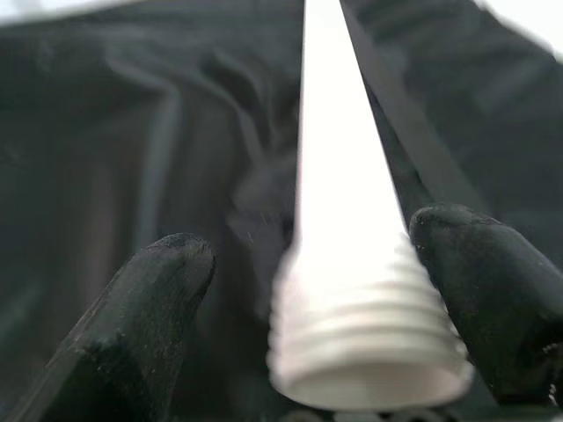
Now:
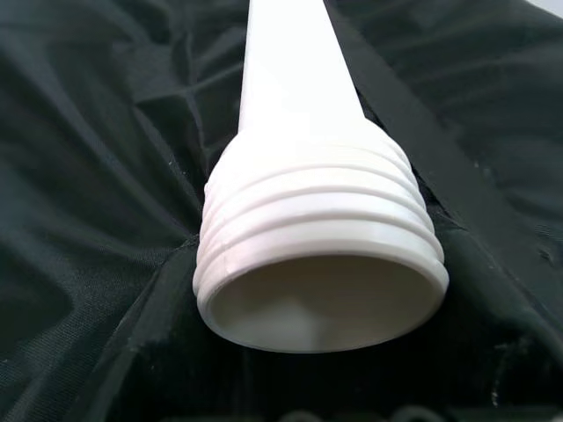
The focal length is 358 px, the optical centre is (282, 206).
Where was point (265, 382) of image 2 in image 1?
out of view
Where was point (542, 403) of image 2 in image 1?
on the gripper
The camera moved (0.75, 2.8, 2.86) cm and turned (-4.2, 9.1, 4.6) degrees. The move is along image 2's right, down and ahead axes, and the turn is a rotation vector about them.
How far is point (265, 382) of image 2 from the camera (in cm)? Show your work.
In image 1: out of view, so can't triangulate
Depth ≈ 7.7 cm
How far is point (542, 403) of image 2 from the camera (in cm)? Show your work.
In image 1: it moves with the camera, so can't triangulate
Depth ≈ 5.7 cm
